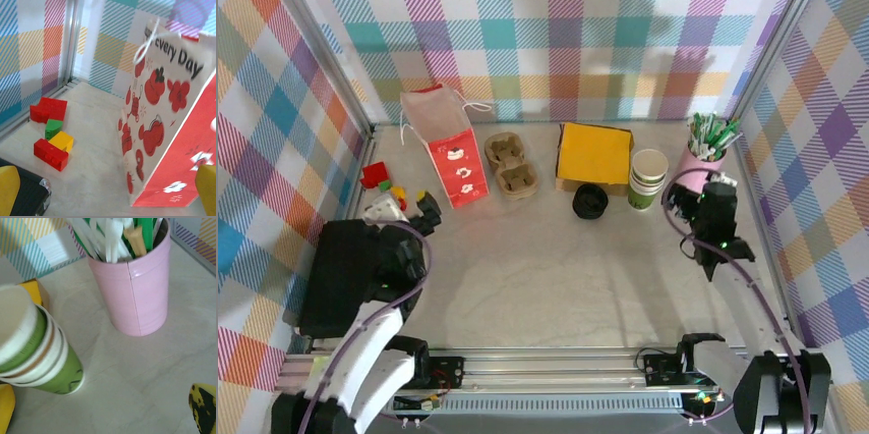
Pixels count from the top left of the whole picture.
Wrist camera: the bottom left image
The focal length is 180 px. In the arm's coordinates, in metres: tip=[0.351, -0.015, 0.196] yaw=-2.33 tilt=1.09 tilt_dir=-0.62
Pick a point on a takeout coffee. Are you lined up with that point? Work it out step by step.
Takeout coffee: pixel (24, 348)
Where the gripper would land, going straight down: (137, 426)
Offset right in the image: about -0.079 m
Offset up in the image: about 0.051 m
Image right, in the arm's axes = (cos(yaw), sin(yaw)) = (cos(-2.33), sin(-2.33)) = (-0.688, -0.725)
Image up, in the arm's axes = (-sin(yaw), cos(yaw)) = (0.725, -0.688)
Move = offset right * image right + offset up * image up = -0.079 * (-0.688, -0.725) + 0.051 * (0.725, -0.688) = (0.091, 0.022) m
Target = tip + move = (0.351, -0.015) + (0.091, 0.022) = (0.442, 0.007) m
Distance to move = sqrt(0.091^2 + 0.022^2) = 0.094 m
Lined up (within 0.02 m)? 0.094 >= 0.02, so no
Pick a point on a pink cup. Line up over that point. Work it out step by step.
Pink cup: pixel (138, 290)
Where the gripper would land, going straight down: (137, 426)
Offset right in the image: about 0.031 m
Offset up in the image: about 0.133 m
Image right, in the arm's axes = (cos(yaw), sin(yaw)) = (cos(-2.33), sin(-2.33)) = (-0.688, -0.725)
Image up, in the arm's axes = (-sin(yaw), cos(yaw)) = (0.725, -0.688)
Move = offset right * image right + offset up * image up = 0.031 * (-0.688, -0.725) + 0.133 * (0.725, -0.688) = (0.075, -0.114) m
Target = tip + move = (0.351, -0.015) + (0.075, -0.114) = (0.426, -0.129) m
Distance to move = sqrt(0.075^2 + (-0.114)^2) = 0.136 m
Lined up before the move (within 0.02 m)? 0.136 >= 0.02, so no
